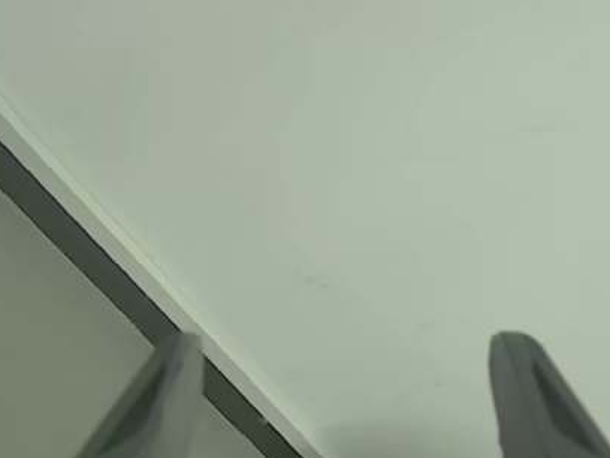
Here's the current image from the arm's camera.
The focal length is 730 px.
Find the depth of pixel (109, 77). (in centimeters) Estimated at 63.1 centimeters.
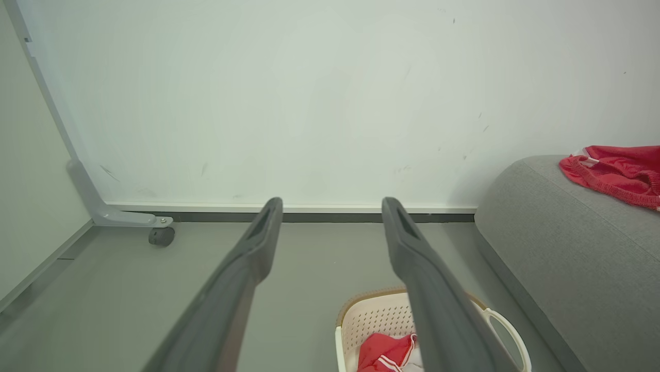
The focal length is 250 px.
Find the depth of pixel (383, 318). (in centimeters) Estimated at 49.4 centimeters.
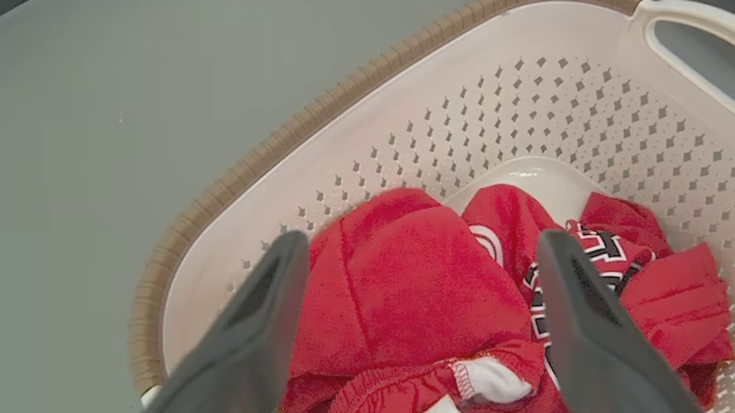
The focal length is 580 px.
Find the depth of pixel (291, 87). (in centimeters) Estimated at 44.4 centimeters.
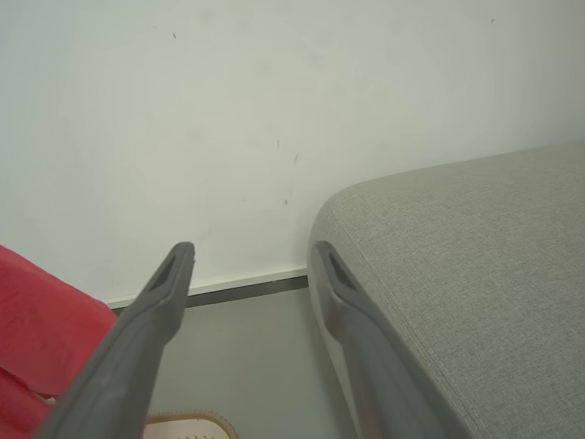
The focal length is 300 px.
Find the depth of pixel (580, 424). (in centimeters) Estimated at 16.9 centimeters.
